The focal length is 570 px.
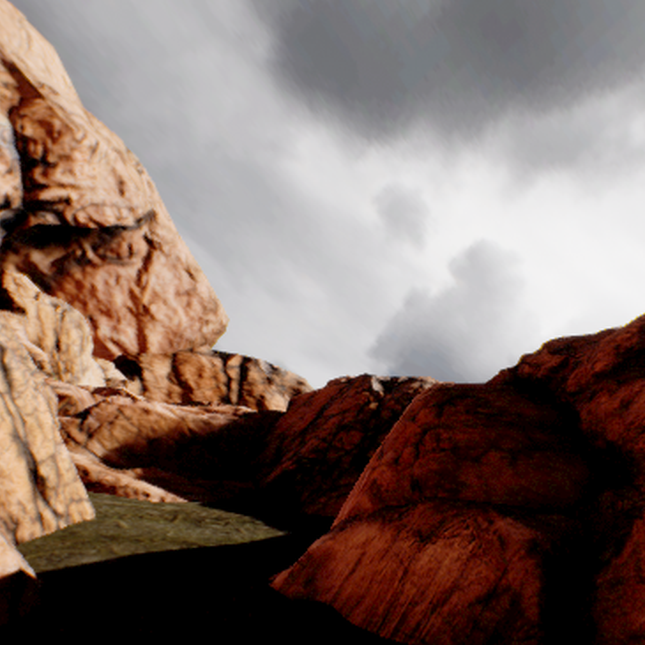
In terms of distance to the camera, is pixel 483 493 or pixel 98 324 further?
pixel 98 324

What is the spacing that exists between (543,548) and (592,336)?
6337 millimetres

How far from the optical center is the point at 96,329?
2314 inches

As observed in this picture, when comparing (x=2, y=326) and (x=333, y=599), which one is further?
(x=2, y=326)

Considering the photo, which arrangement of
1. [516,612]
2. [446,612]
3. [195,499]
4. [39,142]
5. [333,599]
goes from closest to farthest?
[516,612] < [446,612] < [333,599] < [195,499] < [39,142]

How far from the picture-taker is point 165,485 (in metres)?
27.0

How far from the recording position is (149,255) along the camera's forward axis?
61.9m

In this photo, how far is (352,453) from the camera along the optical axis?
29976mm

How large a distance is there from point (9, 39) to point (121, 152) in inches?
459

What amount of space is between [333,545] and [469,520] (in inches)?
134

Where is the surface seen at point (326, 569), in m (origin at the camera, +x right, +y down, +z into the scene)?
(0.08, 5.28, 11.58)

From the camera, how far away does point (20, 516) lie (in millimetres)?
17431

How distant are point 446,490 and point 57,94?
57.0 metres

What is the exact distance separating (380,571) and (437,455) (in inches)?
111

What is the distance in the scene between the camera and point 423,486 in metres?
11.8

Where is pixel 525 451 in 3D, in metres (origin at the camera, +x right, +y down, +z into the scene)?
(4.28, 2.70, 11.18)

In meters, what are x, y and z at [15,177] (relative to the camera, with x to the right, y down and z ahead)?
(-24.29, -11.19, 52.04)

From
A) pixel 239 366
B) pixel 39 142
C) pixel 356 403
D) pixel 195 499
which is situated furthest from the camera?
pixel 239 366

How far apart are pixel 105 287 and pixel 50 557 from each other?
150 feet

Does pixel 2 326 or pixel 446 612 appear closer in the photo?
pixel 446 612

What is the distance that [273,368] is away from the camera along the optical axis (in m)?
73.3

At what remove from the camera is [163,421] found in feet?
107

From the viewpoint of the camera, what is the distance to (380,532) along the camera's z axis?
10838 mm
